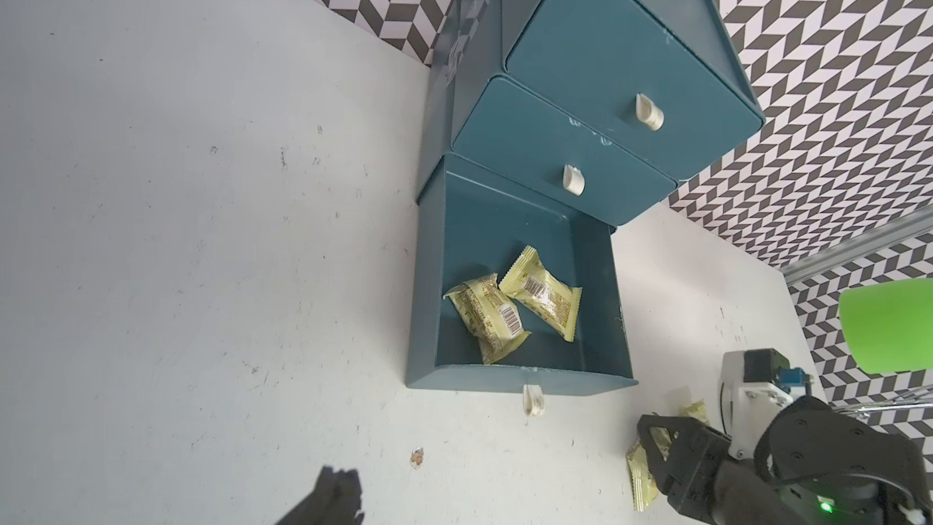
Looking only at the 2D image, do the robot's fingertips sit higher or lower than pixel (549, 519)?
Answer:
higher
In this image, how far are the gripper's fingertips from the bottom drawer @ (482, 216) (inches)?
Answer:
12.6
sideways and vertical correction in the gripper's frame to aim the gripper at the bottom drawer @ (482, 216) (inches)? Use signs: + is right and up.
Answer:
[-1.3, -2.2]
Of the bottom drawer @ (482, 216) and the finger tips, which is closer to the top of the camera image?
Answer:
the bottom drawer @ (482, 216)
